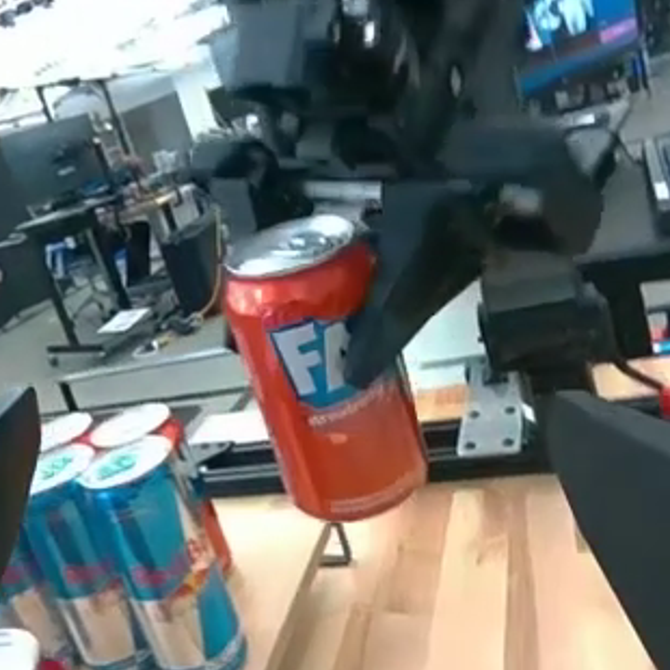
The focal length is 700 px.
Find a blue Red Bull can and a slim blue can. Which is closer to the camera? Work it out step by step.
Blue Red Bull can: at (152, 524), depth ≈ 35.9 cm
Slim blue can: at (22, 610), depth ≈ 41.7 cm
Comparison: 35.9 < 41.7
Closer: blue Red Bull can
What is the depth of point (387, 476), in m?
0.292
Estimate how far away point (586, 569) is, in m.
0.440
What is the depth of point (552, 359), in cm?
52.6
